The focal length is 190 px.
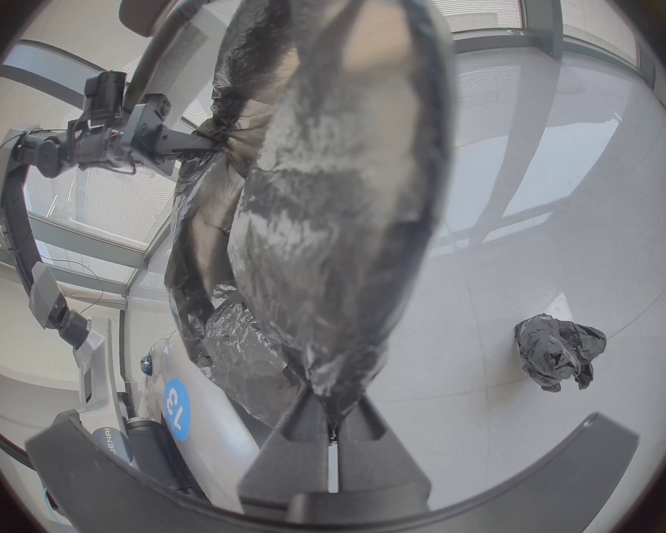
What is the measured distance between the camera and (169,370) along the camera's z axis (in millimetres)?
239

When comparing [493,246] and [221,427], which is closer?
[221,427]

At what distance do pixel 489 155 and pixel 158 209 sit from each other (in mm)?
1621

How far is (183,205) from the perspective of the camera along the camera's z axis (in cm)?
17.7

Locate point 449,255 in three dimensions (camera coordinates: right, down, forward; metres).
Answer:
(0.216, -0.021, 0.320)

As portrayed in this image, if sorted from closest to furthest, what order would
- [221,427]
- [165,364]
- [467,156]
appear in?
[221,427] → [165,364] → [467,156]

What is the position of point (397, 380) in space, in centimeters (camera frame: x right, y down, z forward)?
(12.3, 21.5, 31.8)

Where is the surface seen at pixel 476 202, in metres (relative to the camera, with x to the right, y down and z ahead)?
(0.278, -0.124, 0.307)

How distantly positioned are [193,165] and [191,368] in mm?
292

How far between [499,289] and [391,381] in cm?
25.7

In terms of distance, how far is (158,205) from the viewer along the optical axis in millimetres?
916

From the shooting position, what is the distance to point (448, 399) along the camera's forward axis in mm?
264

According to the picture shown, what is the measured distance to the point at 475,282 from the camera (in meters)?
0.29

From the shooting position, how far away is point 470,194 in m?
0.32

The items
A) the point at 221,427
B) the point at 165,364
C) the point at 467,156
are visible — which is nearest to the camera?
the point at 221,427

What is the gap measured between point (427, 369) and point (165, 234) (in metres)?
1.68

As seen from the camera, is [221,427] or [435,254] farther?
[435,254]

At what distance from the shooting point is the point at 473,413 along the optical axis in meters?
0.23

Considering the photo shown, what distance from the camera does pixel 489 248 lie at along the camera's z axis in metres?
0.28

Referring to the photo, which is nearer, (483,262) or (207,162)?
(207,162)

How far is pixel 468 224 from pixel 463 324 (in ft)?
0.60

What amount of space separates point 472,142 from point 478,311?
0.36 metres

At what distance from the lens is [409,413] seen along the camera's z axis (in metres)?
0.29
